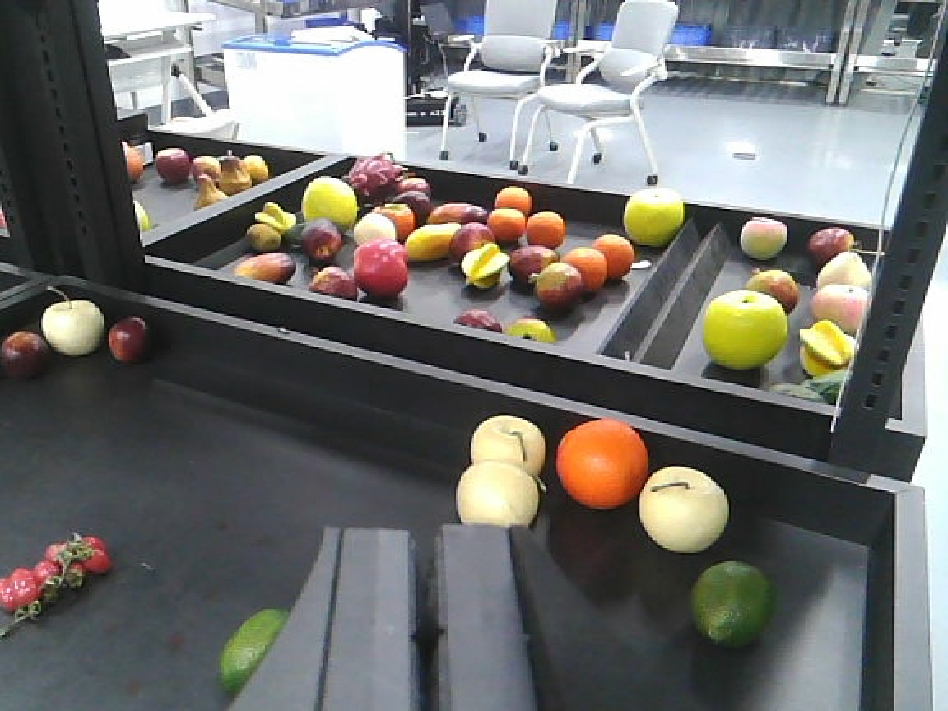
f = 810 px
Q: Could you tell me the width of the orange at column 603, row 456, in inches?
A: 3.5 inches
